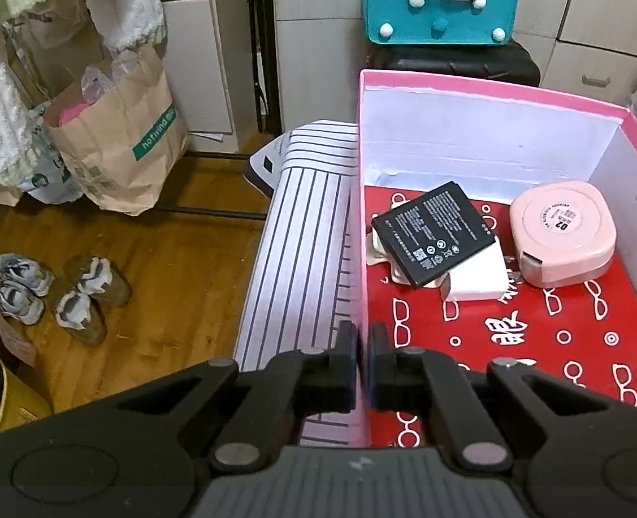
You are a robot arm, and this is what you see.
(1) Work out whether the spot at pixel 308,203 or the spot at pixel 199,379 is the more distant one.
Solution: the spot at pixel 308,203
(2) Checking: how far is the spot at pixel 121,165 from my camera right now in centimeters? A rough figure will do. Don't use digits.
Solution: eighty-eight centimetres
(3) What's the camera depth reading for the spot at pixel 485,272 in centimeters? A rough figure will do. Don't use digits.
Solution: twenty-six centimetres
